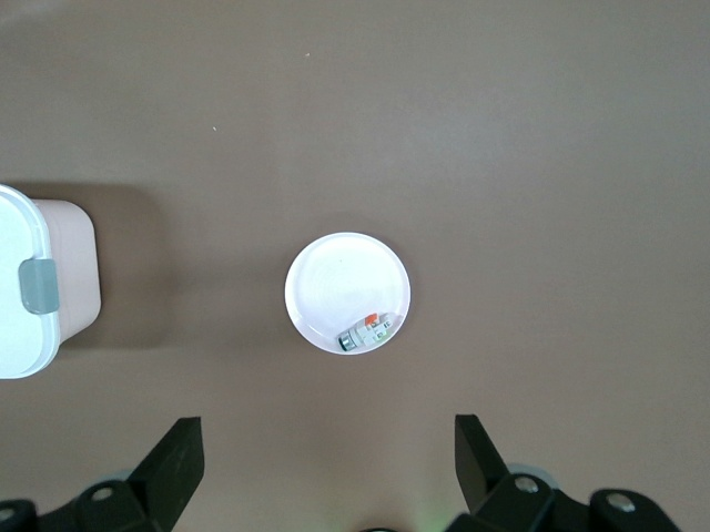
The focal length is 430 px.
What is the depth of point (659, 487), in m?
0.690
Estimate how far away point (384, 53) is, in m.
0.590
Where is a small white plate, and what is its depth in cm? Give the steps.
Position in the image: (346, 277)
Edge pixels: (285, 293), (409, 293)
Apparent span = 409 - 285 = 124 px
True span: about 18.4 cm
Distance from the camera = focal length * true span / apparent span = 430 * 18.4 / 124 = 63.8 cm
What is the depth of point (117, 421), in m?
0.699
